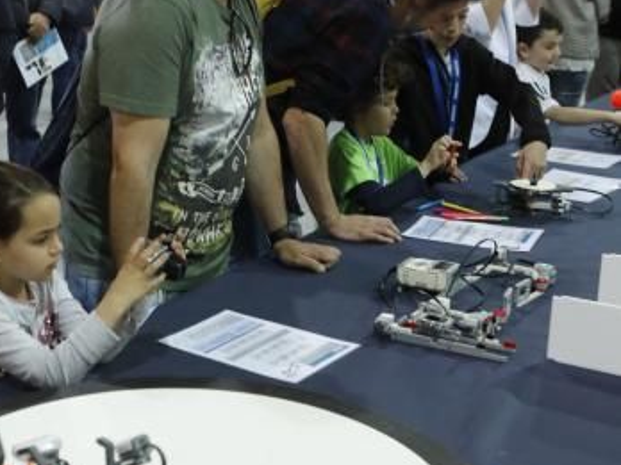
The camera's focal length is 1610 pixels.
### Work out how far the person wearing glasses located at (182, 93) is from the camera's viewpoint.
~2.85m

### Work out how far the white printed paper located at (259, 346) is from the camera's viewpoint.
~2.69m

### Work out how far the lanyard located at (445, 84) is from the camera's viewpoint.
~4.01m

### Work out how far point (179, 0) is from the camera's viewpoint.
~2.78m

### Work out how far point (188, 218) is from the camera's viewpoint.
~2.99m

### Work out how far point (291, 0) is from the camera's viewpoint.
~3.32m

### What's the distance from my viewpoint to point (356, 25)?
~3.27m

